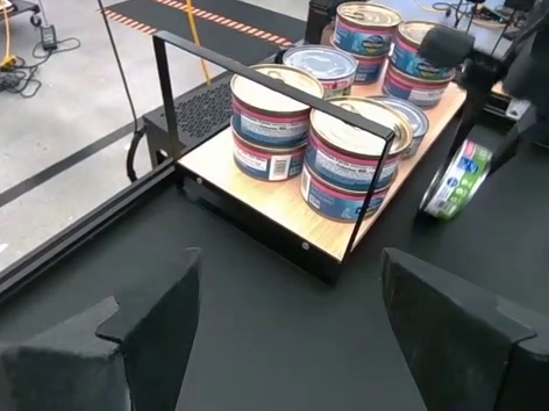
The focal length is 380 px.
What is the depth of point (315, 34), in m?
2.318
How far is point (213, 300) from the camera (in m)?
0.337
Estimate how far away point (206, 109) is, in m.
1.028
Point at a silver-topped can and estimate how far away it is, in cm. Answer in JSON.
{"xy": [328, 63], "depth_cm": 43.7}
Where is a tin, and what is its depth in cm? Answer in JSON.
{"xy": [460, 177], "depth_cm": 35.6}
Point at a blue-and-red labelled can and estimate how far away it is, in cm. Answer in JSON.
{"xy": [366, 21], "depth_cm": 48.7}
